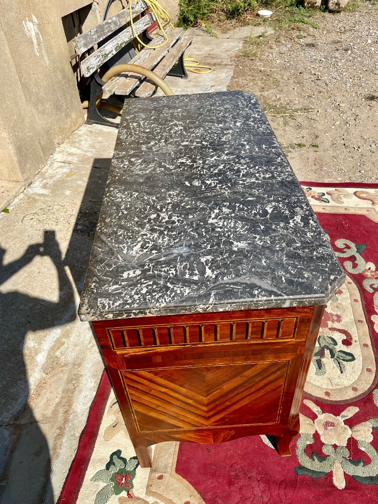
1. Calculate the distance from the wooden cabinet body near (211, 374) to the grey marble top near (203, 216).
about 1.2 ft
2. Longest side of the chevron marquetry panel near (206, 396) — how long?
about 1.2 ft
